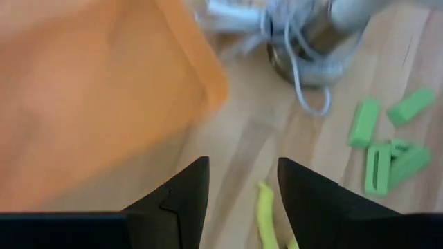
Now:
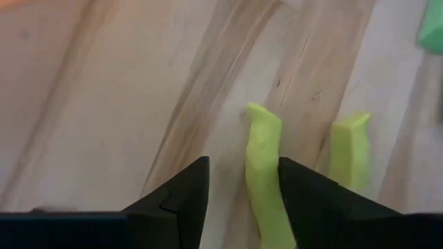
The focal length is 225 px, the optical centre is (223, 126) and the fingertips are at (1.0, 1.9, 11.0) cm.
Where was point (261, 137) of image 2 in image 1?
[263, 199]
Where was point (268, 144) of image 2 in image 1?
[266, 203]
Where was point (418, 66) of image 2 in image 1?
[349, 156]
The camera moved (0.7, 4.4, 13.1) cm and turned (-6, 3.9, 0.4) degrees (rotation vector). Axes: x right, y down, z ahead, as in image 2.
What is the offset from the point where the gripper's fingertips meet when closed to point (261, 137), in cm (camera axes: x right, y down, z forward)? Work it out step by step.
Match in image 1: (263, 199)
Lens distortion: small
With the camera's turn undone = (263, 199) rotated by (6, -3.9, -0.4) degrees = (247, 173)
Parallax in y = 173 − 137 = 36 px
Pixels from centre = 173 − 126 = 47 px
Depth = (focal length × move down − pixels from centre × move ahead) / parallax = (225 × 4.4 − 47 × 13.1) / 36 = (990 − 615.7) / 36 = 374.3 / 36 = 10.4 cm
Right of the camera = (x − centre x) × depth / focal length = (261 − 223) × 10.4 / 225 = 1.8 cm
Down from the camera = (y − centre y) × depth / focal length = (137 − 126) × 10.4 / 225 = 0.5 cm
From the fingertips = (right, down, depth) − fingertips = (1.8, 0.5, 10.4) − (1.0, 1.9, 11.0) = (0.8, -1.4, -0.6) cm
Is that point where the fingertips would close? maybe
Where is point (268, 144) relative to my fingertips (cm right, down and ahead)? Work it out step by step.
Match in image 1: (266, 203)
Lens distortion: small
With the camera's turn undone = (266, 203) rotated by (6, -3.9, -0.4) degrees = (250, 177)
Parallax in y = 177 − 144 = 33 px
Pixels from centre = 177 − 126 = 51 px
Depth = (focal length × move down − pixels from centre × move ahead) / parallax = (225 × 4.4 − 51 × 13.1) / 33 = (990 − 668.1) / 33 = 321.9 / 33 = 9.8 cm
Right of the camera = (x − centre x) × depth / focal length = (268 − 223) × 9.8 / 225 = 2.0 cm
Down from the camera = (y − centre y) × depth / focal length = (144 − 126) × 9.8 / 225 = 0.8 cm
From the fingertips = (right, down, depth) − fingertips = (2.0, 0.8, 9.8) − (1.0, 1.9, 11.0) = (1.0, -1.1, -1.2) cm
Is that point where the fingertips would close? maybe
